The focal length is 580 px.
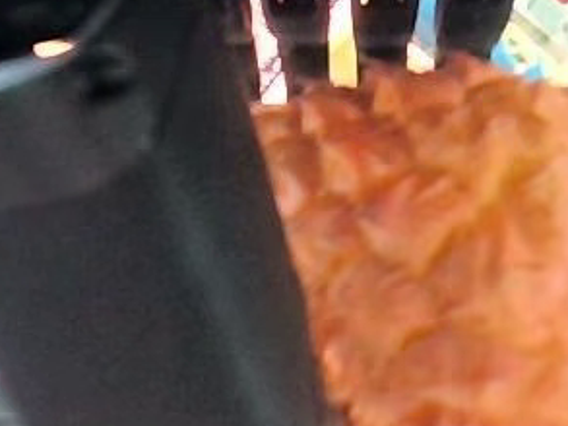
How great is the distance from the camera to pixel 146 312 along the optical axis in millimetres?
65

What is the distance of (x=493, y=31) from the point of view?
0.11 metres

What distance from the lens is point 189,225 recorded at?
6.1 centimetres

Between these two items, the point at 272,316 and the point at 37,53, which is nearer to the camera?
the point at 37,53

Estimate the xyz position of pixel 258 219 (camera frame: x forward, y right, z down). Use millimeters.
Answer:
(72, -3, 1)

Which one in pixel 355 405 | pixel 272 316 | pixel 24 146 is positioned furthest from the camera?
pixel 355 405

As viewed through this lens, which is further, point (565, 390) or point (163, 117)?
point (565, 390)

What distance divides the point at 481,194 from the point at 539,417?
3.6 cm

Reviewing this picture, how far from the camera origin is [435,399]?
0.09 metres

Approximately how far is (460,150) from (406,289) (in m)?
0.03

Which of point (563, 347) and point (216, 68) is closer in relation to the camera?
point (216, 68)

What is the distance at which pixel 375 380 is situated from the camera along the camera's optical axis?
0.314ft

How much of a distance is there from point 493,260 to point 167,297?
0.174ft

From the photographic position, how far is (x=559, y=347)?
92 millimetres

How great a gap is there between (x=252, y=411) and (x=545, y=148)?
0.06 metres

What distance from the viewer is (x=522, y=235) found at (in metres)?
0.09

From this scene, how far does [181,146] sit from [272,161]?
4.7 centimetres

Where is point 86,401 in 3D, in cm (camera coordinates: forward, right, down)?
(7.1, -2.2, 2.1)

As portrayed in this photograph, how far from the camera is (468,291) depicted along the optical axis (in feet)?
0.30

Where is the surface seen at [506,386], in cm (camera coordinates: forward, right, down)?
(9.3, 3.5, 2.7)

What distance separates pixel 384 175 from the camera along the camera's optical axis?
98 mm

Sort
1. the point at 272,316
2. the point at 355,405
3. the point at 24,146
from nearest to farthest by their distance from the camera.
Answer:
1. the point at 24,146
2. the point at 272,316
3. the point at 355,405
